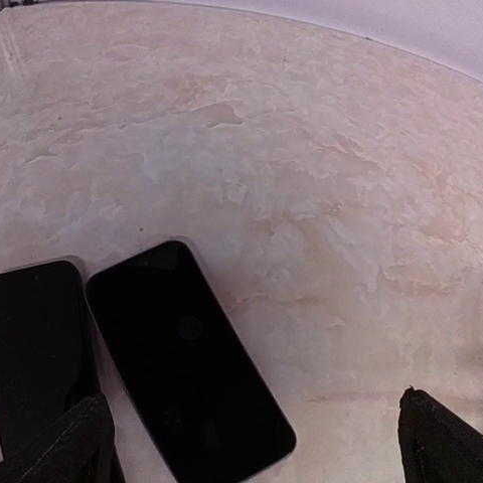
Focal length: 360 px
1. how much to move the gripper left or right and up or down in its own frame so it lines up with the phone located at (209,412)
To line the gripper up with the phone located at (209,412) in its own frame, it should move 0.023 metres left and 0.075 metres down.
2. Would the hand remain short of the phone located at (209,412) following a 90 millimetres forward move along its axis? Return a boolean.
False
